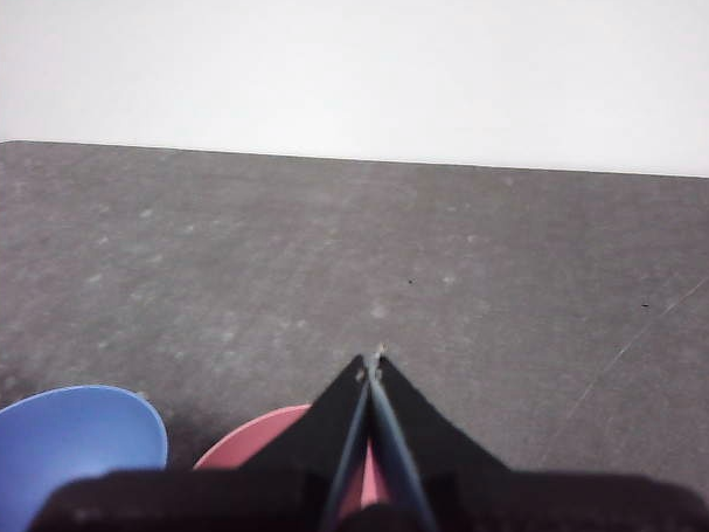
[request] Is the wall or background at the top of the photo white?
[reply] Yes, the area at the top is white.
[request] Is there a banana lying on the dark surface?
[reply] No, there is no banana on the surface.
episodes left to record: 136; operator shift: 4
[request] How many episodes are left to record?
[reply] 136 episodes
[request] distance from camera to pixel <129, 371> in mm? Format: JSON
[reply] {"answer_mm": 474}
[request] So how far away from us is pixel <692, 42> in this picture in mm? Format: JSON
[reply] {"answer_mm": 617}
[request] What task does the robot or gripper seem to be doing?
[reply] Possibly picking up or moving bowls
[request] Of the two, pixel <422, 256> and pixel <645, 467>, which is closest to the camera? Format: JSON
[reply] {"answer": "pixel <645, 467>"}
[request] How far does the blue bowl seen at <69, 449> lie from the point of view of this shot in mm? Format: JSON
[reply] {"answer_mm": 368}
